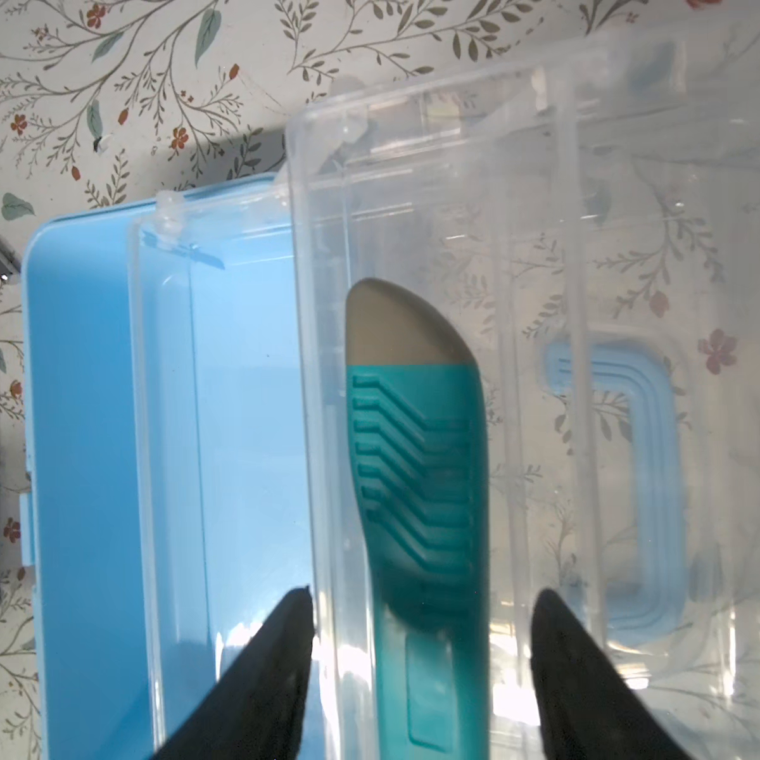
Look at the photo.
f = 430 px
Prompt: fingers -> the teal utility knife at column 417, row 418: lateral, vertical, depth?
Response: 0.0 inches to the left, 1.4 inches up, 0.8 inches forward.

